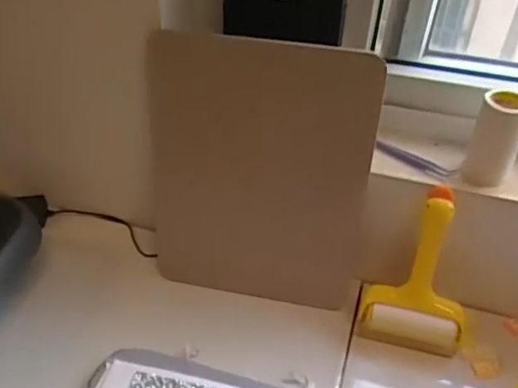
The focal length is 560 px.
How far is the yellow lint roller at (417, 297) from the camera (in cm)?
69.3
